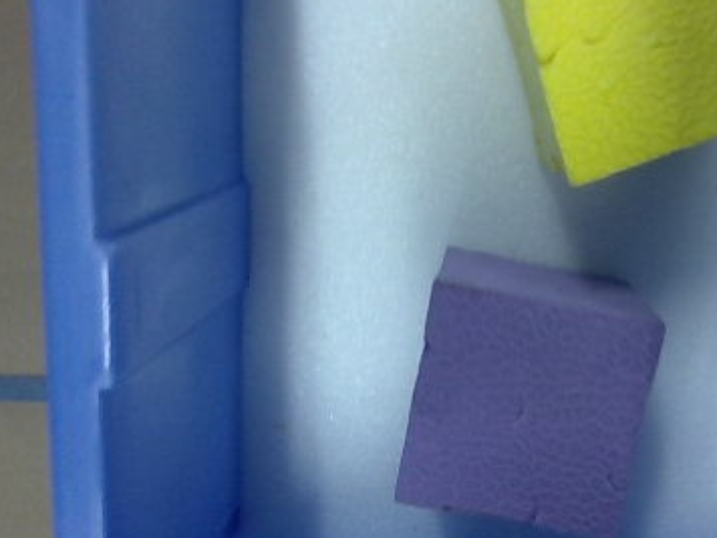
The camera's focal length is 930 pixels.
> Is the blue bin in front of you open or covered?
Open at the top
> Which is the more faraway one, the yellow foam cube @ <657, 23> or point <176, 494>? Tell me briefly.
Point <176, 494>.
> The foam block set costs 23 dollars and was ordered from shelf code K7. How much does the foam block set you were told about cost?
23 dollars
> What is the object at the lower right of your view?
It is a purple foam block.
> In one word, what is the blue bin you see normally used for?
Storage
